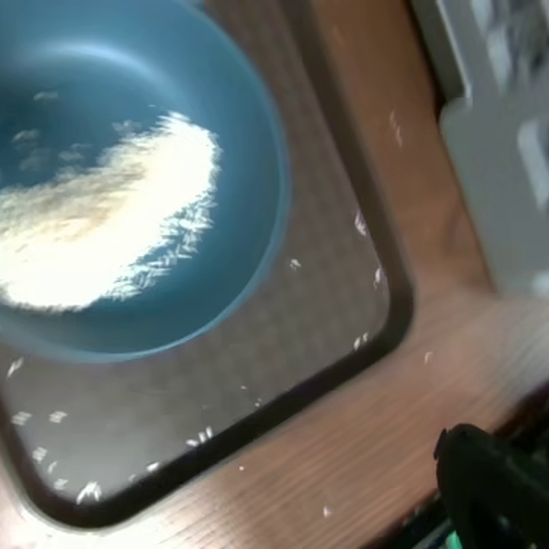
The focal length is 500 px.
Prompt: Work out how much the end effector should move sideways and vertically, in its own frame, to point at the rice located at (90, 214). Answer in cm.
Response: 6.8 left, then 2.3 down

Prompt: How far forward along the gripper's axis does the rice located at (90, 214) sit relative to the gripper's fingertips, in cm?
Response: 20.4

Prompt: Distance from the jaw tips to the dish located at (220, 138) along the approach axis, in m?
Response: 0.244

